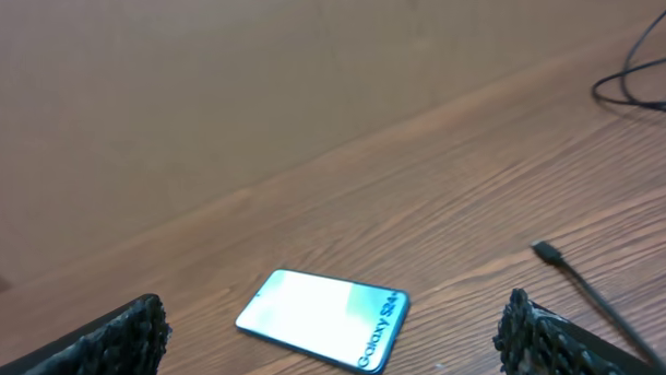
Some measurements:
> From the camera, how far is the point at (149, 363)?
8.9 centimeters.
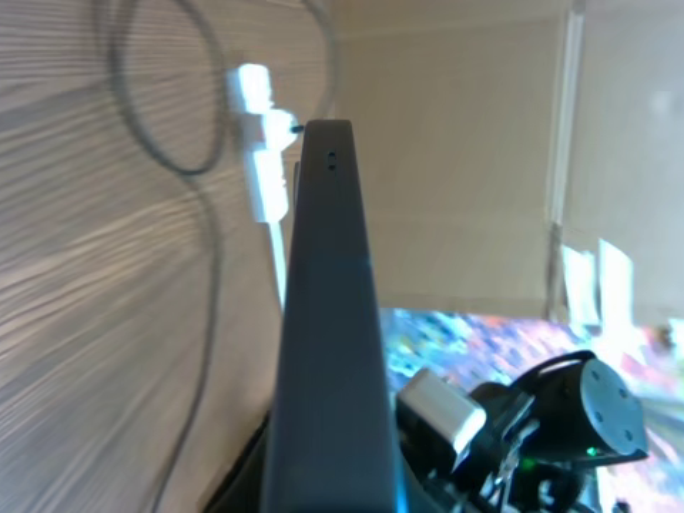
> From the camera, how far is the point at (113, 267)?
40.8 centimeters.
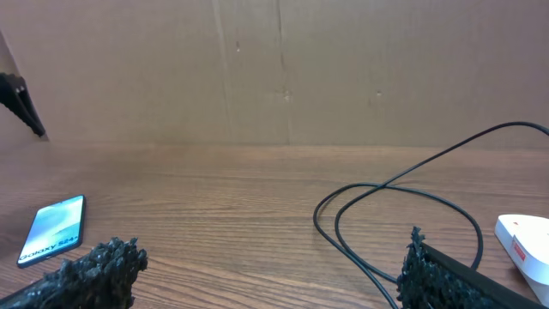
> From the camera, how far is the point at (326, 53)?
56.3 centimeters.
